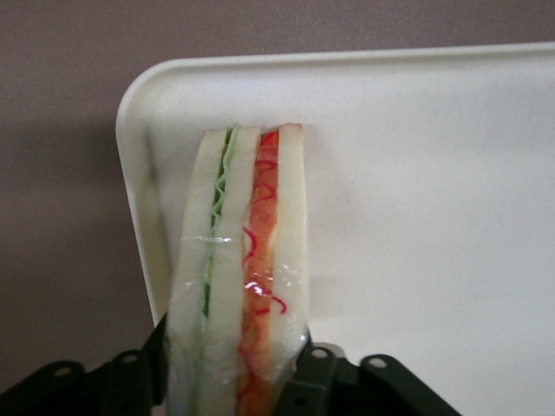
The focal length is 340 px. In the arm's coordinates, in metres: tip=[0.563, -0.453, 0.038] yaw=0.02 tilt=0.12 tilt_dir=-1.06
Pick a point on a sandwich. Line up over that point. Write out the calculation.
Sandwich: pixel (244, 260)
Where the gripper would land: (255, 286)
Gap right in the picture: about -0.003 m
Gap up in the picture: about 0.044 m
Picture right, in the arm's axes = (cos(yaw), sin(yaw)) = (cos(0.02), sin(0.02)) = (1.000, 0.020)
Picture up, in the arm's axes = (-sin(yaw), cos(yaw)) = (-0.020, 1.000)
Move = gap right * picture right + gap up * picture up = -0.003 * (1.000, 0.020) + 0.044 * (-0.020, 1.000) = (-0.004, 0.044) m
Target = tip + move = (0.563, -0.453) + (-0.004, 0.044) = (0.559, -0.409) m
Distance to move = sqrt((-0.004)^2 + 0.044^2) = 0.044 m
Lined up already (within 0.02 m)? 0.044 >= 0.02, so no
